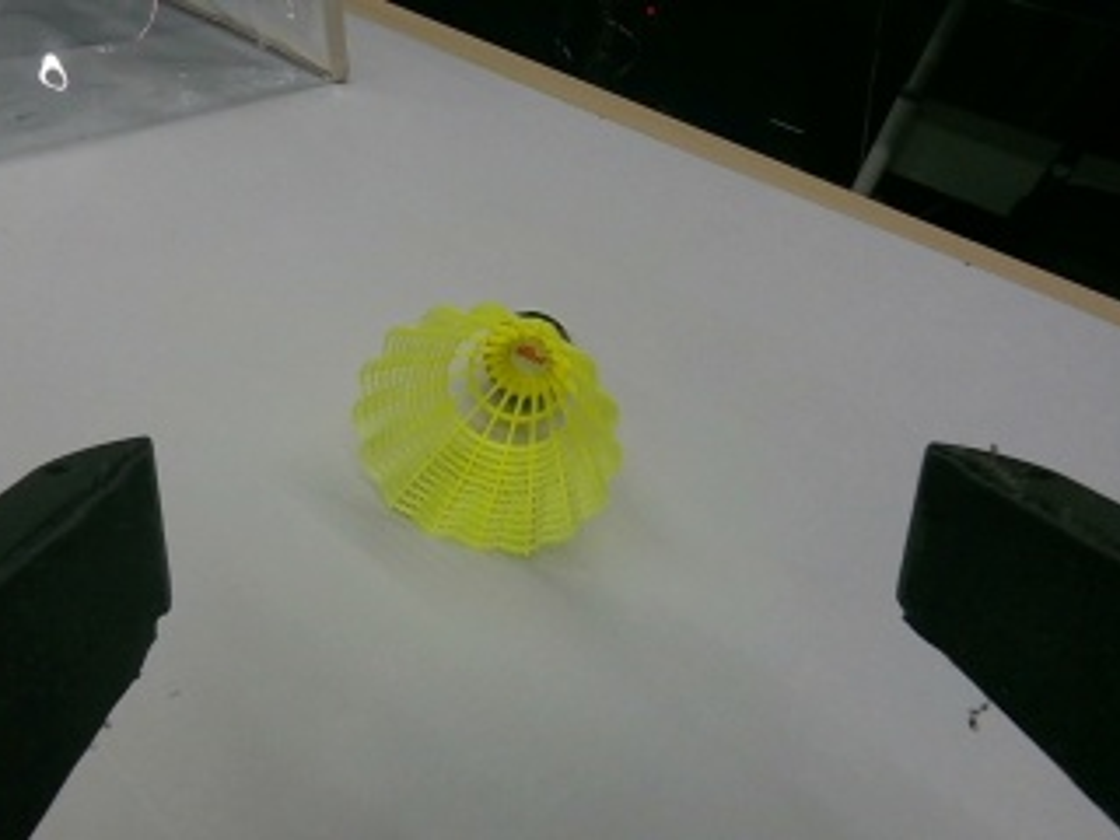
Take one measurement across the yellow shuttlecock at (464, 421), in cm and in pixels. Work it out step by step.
True size ≈ 6.3 cm
Opposite edges: (363, 401), (617, 452)
Size in the image = √((617 - 363)² + (452 - 401)²) = 259 px
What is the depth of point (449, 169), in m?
0.354
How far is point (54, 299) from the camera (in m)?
0.248
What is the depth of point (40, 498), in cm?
7.1
